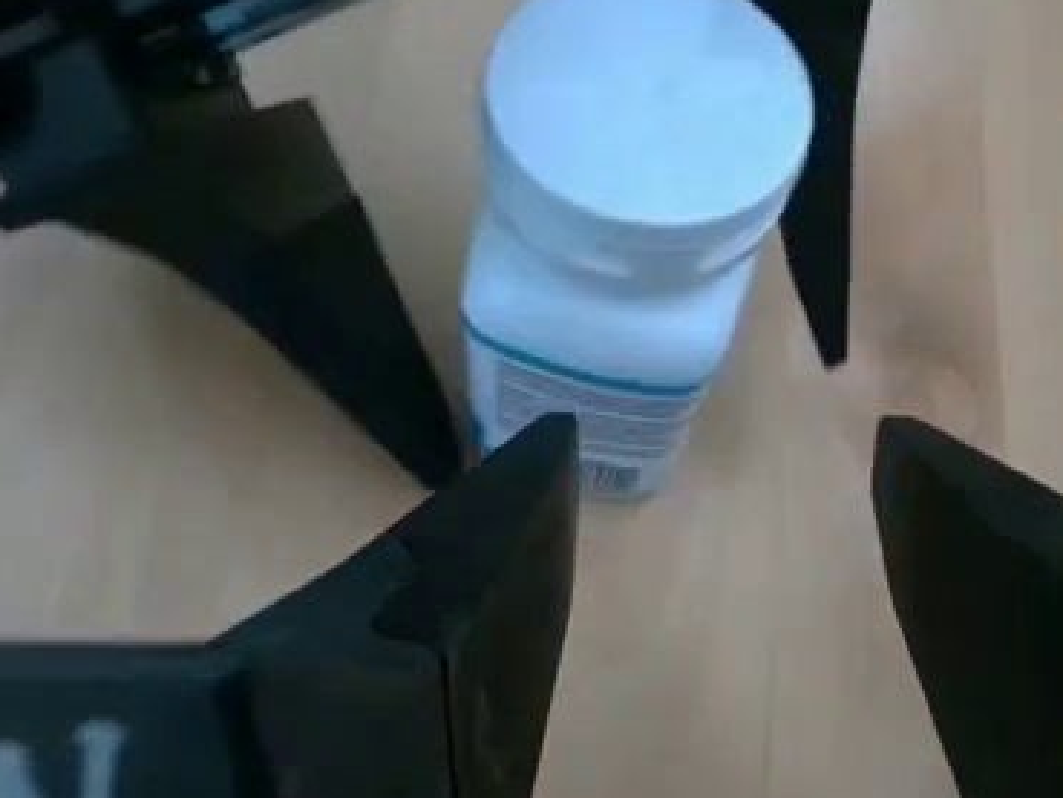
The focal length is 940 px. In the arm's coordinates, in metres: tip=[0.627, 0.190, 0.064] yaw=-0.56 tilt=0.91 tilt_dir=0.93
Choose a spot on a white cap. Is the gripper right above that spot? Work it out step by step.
White cap: pixel (643, 87)
Where the gripper would land: (659, 611)
Error right in the image ≈ -0.012 m
Error up in the image ≈ 0.042 m
Image right, in the arm's axes = (cos(yaw), sin(yaw)) = (cos(-0.56), sin(-0.56)) = (0.847, -0.531)
Image up, in the arm's axes = (-sin(yaw), cos(yaw)) = (0.531, 0.847)
Move = error right · image right + error up · image up = -0.012 · (0.847, -0.531) + 0.042 · (0.531, 0.847) = (0.012, 0.042) m
Target = tip + move = (0.627, 0.190) + (0.012, 0.042) = (0.639, 0.232) m
Distance to move = √(0.012² + 0.042²) = 0.044 m
Lined up (within 0.02 m)? 0.044 ≥ 0.02, so no
